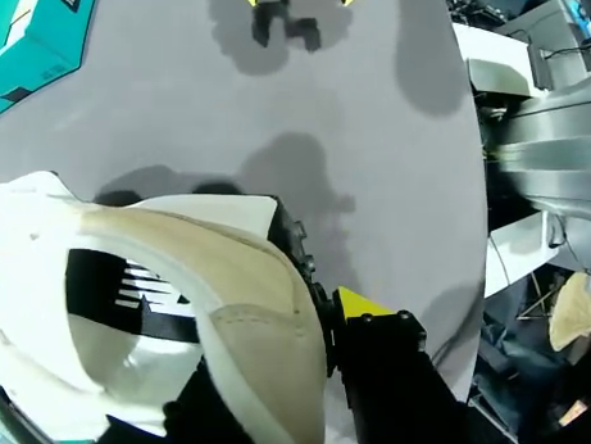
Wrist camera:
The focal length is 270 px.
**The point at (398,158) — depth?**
33.9 centimeters

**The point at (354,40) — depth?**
30.7 centimeters

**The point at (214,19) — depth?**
28.2 centimeters

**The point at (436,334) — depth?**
39.2 centimeters

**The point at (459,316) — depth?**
39.4 centimeters

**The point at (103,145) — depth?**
29.2 centimeters

